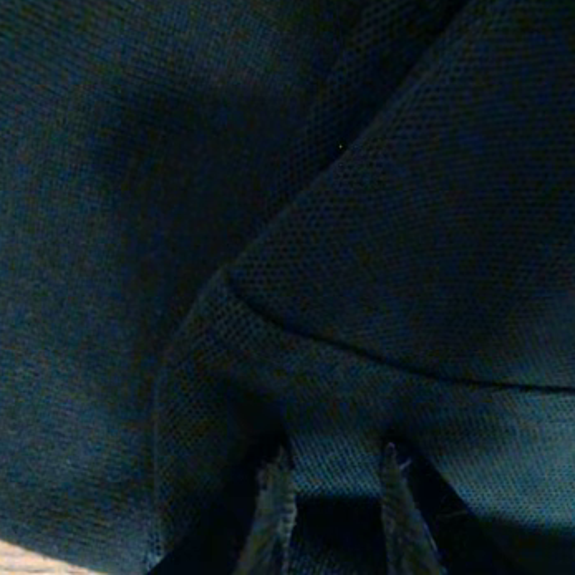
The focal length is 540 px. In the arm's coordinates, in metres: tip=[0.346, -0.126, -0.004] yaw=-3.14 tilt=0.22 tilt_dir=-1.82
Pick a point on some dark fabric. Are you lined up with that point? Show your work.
Dark fabric: at (338, 212)
Going straight down, the gripper lands at: (330, 455)
Gap right in the picture ≈ 0.001 m
Gap up in the picture ≈ 0.045 m
Picture right, in the arm's axes = (cos(yaw), sin(yaw)) = (cos(-3.14), sin(-3.14)) = (-1.000, -0.002)
Picture up, in the arm's axes = (-sin(yaw), cos(yaw)) = (0.002, -1.000)
Move = gap right * picture right + gap up * picture up = 0.001 * (-1.000, -0.002) + 0.045 * (0.002, -1.000) = (-0.001, -0.045) m
New position = tip + move = (0.346, -0.126) + (-0.001, -0.045) = (0.345, -0.171) m
Length of the move = sqrt((-0.001)^2 + (-0.045)^2) = 0.045 m
Lined up (within 0.02 m)? 0.045 >= 0.02, so no
